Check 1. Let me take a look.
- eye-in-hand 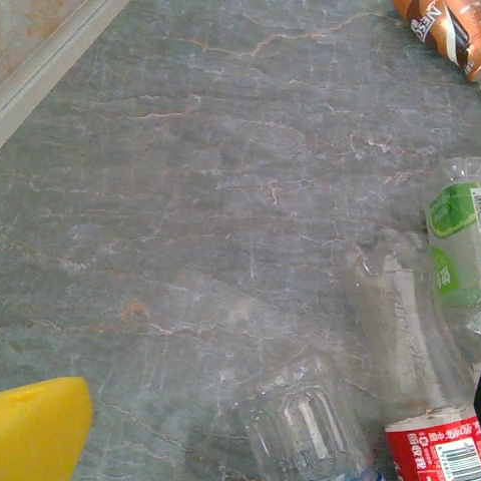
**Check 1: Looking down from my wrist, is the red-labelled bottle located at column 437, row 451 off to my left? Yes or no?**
no

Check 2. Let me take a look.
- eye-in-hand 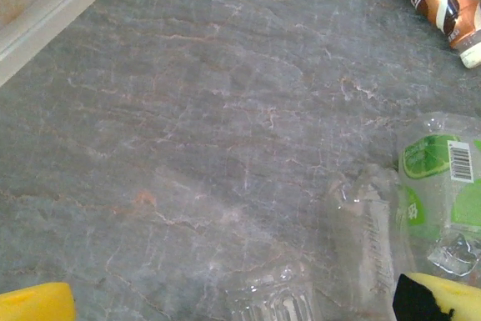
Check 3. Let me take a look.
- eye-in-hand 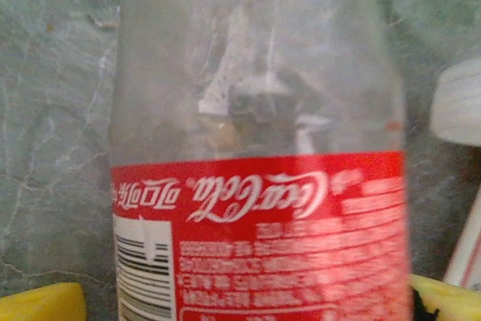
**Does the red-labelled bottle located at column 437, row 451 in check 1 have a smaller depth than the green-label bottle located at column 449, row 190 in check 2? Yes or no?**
yes

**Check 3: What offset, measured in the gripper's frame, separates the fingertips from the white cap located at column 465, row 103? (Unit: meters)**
right: 0.063 meters / up: 0.050 meters / forward: 0.019 meters

